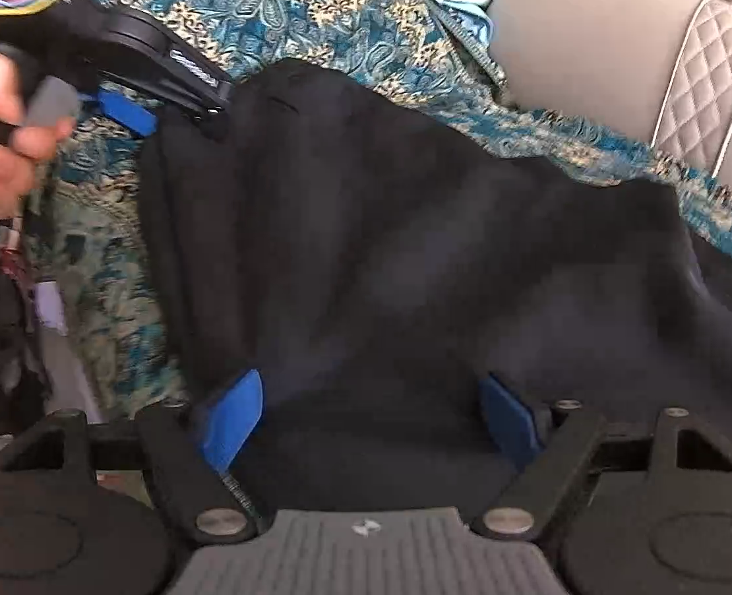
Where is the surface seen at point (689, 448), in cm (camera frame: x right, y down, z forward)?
(6.0, 3.0, 7.3)

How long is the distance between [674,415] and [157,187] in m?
0.261

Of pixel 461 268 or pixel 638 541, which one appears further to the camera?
pixel 461 268

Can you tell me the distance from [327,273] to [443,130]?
16.4 centimetres

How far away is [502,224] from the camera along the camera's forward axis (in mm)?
224

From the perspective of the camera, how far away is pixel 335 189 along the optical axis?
251 mm

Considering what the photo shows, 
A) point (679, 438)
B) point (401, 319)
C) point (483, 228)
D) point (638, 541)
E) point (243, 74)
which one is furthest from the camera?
point (243, 74)

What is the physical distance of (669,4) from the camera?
41.7cm

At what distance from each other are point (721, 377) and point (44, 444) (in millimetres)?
211

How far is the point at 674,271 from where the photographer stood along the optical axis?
0.632ft

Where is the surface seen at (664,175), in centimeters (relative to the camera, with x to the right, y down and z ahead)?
(31.3, -12.1, 43.0)

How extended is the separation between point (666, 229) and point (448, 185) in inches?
4.71

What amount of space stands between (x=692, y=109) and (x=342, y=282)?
0.464 metres

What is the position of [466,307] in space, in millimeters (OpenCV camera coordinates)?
(39, 4, 189)

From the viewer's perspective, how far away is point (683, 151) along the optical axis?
435mm

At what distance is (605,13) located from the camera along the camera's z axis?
480 mm

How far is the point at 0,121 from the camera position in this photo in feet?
0.509

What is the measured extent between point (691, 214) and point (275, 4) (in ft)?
1.473

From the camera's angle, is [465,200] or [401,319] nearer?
[401,319]

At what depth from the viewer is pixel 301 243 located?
218mm

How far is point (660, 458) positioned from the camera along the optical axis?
0.068 m

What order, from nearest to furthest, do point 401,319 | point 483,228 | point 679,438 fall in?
point 679,438, point 401,319, point 483,228

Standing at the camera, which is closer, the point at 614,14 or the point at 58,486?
the point at 58,486
